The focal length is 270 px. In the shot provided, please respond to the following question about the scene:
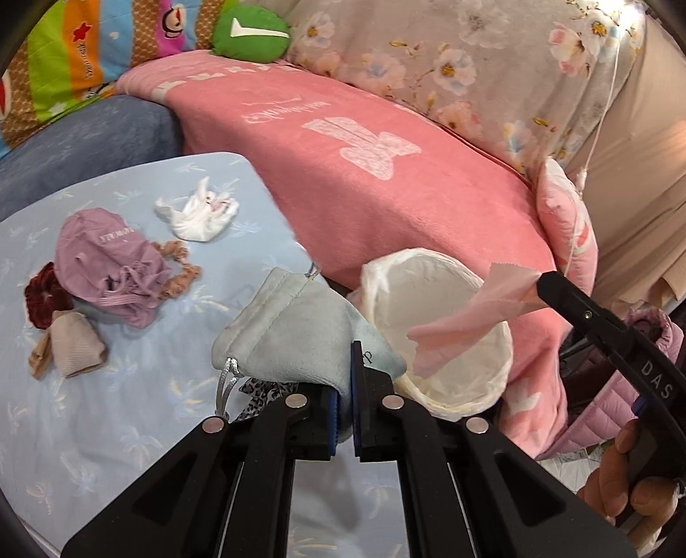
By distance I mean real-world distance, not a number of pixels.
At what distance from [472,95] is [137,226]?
3.345 ft

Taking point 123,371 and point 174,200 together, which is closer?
point 123,371

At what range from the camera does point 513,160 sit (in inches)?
31.04

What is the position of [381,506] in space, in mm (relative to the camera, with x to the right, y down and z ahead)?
(35, 212, 183)

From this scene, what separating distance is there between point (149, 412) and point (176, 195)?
0.30 m

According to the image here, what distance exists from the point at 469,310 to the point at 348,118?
0.60 m

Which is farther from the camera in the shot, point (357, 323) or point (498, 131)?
point (498, 131)

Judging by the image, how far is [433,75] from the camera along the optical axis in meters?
0.72

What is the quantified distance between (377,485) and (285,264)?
0.27m

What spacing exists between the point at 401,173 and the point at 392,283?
8.82 inches

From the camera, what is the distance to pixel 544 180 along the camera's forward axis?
1.981 feet

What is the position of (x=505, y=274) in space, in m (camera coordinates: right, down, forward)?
(0.108, -0.003, 0.156)

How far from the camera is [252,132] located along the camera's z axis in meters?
0.45

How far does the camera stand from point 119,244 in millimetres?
191

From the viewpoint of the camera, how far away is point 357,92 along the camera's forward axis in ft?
2.68

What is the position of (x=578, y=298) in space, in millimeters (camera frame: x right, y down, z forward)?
(127, 10, 104)

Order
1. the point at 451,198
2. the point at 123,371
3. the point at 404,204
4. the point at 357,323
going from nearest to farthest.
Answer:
the point at 357,323 → the point at 123,371 → the point at 404,204 → the point at 451,198

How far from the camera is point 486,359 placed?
0.36 metres

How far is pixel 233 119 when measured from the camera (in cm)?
45.3

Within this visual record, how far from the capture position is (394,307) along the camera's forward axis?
0.49 m

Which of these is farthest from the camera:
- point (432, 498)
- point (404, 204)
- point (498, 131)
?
point (498, 131)

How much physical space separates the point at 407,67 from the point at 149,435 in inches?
45.43

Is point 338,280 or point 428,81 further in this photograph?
point 428,81
